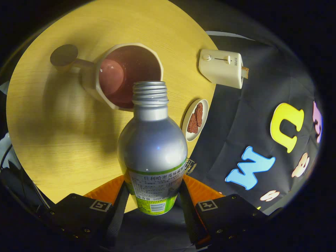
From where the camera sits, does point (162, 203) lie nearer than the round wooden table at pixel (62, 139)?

Yes.

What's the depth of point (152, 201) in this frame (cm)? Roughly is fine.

9 cm or so.

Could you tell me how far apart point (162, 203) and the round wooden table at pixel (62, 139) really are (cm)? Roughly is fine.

23 cm

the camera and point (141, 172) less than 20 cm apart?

Yes.

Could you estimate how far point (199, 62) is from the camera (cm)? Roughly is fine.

The depth is 37 cm.

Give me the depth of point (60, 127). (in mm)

156 mm.

